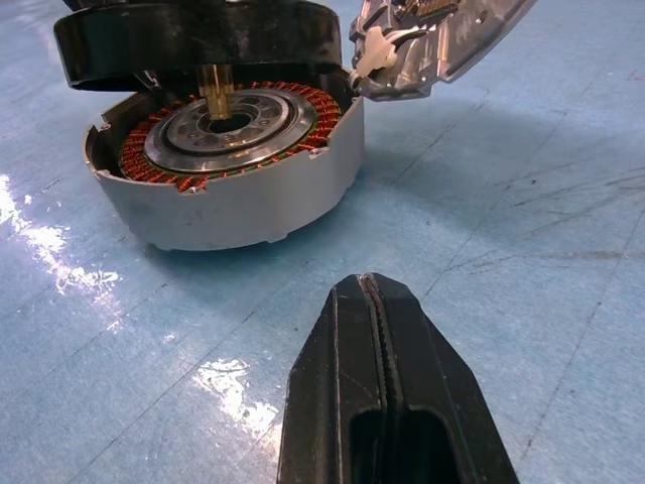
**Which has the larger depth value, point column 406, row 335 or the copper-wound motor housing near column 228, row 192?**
The copper-wound motor housing near column 228, row 192

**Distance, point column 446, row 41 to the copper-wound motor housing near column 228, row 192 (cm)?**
About 7.4 cm

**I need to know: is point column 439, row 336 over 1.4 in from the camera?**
Yes

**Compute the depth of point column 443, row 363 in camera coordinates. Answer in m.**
About 0.067 m

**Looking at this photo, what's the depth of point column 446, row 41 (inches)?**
About 4.4 in

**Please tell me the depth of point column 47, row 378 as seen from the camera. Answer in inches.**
About 4.4 in

